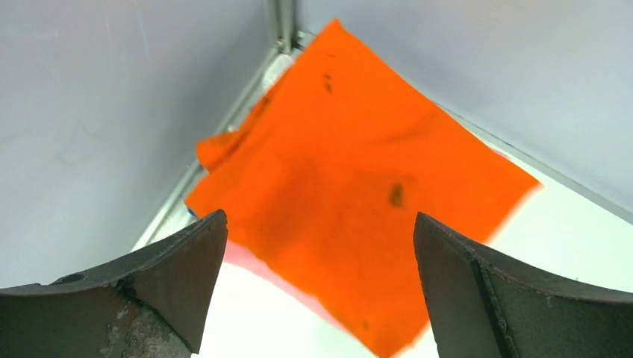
Prompt: Which object, the orange t-shirt seen at <357, 193> or pixel <581, 179>, has more distance to the camera?
Response: pixel <581, 179>

Prompt: how far apart the orange t-shirt seen at <357, 193> and pixel <319, 297>
Roughly is fine.
Response: 9 cm

Prompt: Work out how far pixel <474, 62> is from the camera's viewpoint. Roughly is fine.
Response: 34 cm

Prompt: Give me the depth of pixel <120, 246>. Roughly is fine.
Response: 37 cm

Prompt: Tell me: pixel <319, 297> or pixel <110, 228>, which is nearer the camera?
Response: pixel <319, 297>

Prompt: Is it the case that pixel <432, 55> is closer to the camera than pixel <22, 157>? Reply YES or NO.
Response: NO

